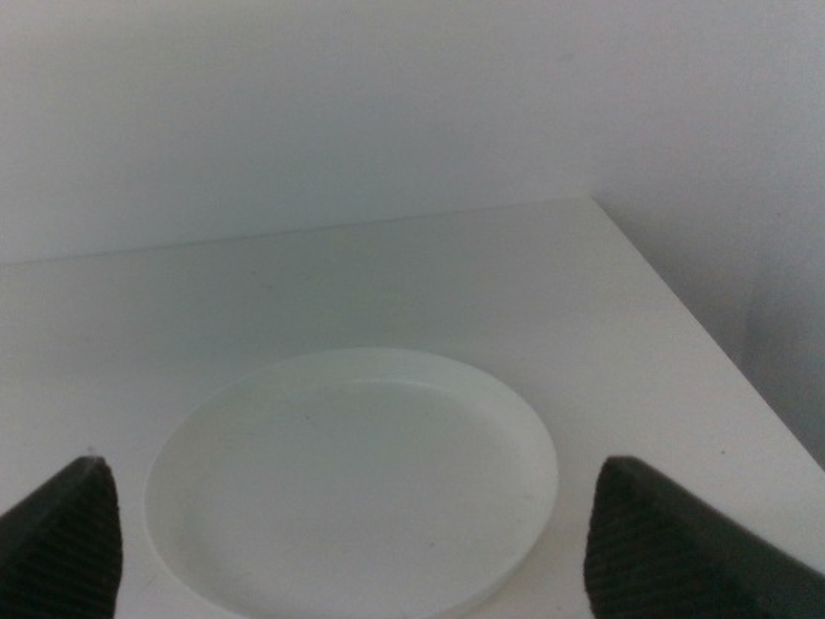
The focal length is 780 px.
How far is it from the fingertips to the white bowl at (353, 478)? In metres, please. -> 0.253
